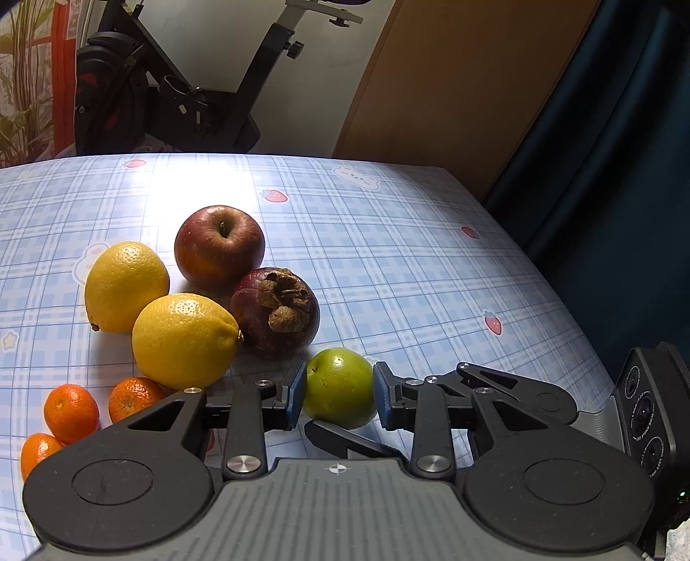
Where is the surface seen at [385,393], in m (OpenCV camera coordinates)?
(0.017, 0.037, 0.115)

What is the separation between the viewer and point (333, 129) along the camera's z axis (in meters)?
1.143

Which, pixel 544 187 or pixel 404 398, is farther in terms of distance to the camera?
pixel 544 187

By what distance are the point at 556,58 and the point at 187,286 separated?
655 mm

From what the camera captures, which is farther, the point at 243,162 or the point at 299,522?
the point at 243,162

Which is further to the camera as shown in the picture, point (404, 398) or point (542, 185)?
point (542, 185)

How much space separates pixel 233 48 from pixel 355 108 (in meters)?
0.775

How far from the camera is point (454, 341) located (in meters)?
0.285

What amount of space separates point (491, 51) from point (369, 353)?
1.715 feet

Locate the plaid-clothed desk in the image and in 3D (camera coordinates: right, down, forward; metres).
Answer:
(410,268), at (0.075, -0.026, 0.330)

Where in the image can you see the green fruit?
(339, 388)

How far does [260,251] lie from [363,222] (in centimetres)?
16.6

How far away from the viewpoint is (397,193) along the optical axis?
42.8cm

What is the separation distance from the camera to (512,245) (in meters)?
0.458

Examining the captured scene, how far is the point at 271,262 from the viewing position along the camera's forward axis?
27.5 cm

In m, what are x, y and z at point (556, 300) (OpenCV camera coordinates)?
(0.328, 0.011, 0.408)

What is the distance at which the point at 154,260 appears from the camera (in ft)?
0.593

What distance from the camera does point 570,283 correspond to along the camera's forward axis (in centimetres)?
43.3

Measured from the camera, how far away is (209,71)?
36.28 inches
